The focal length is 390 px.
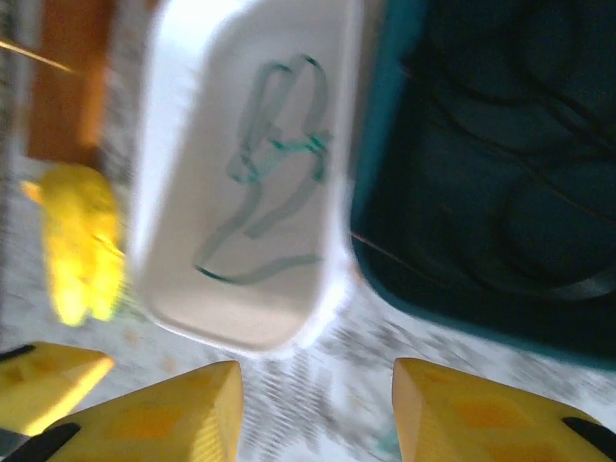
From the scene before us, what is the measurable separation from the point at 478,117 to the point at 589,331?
127 mm

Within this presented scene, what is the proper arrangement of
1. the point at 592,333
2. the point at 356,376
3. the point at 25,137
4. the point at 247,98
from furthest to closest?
the point at 25,137 > the point at 247,98 > the point at 356,376 > the point at 592,333

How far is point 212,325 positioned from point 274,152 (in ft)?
0.441

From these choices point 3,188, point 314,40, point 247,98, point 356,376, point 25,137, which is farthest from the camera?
point 3,188

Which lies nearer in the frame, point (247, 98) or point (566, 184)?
point (566, 184)

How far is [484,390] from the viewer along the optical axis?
2.84 inches

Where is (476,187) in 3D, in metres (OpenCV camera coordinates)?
(0.099, -0.025, 0.226)

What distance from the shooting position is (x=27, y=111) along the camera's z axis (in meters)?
0.457

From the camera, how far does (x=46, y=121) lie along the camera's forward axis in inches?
17.19

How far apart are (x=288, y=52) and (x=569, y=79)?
188 mm

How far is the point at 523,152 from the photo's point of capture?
0.215m

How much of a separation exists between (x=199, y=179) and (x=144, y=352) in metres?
0.175

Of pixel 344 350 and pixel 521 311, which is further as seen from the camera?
pixel 344 350

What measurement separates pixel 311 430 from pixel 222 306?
0.368 feet

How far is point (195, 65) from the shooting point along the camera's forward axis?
12.34 inches

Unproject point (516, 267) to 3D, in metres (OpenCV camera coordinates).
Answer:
(0.116, 0.020, 0.214)

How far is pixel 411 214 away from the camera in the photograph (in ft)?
0.798

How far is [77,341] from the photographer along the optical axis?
42.3cm

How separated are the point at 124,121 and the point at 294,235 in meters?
0.236

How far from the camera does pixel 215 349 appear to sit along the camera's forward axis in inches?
12.81

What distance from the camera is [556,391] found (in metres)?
0.206

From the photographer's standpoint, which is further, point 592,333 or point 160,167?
point 160,167

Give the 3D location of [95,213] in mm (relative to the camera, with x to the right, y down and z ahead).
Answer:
(-200, -17, 368)
